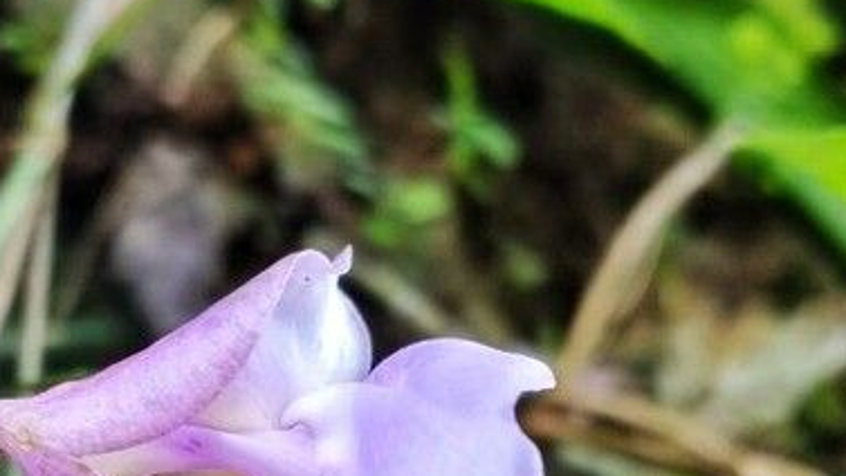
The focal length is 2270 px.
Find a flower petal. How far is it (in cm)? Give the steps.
Location: (151, 373)
Edges: (3, 450), (330, 279)
Apparent size = sqrt((330 - 3)^2 + (450 - 279)^2) = 369 px
Physical size ≈ 2.0 cm
Distance from the camera = focal length * physical size / apparent size = 2270 * 2.0 / 369 = 12.3 cm
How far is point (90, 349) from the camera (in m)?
0.224
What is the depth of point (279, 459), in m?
0.127
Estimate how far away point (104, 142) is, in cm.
23.6
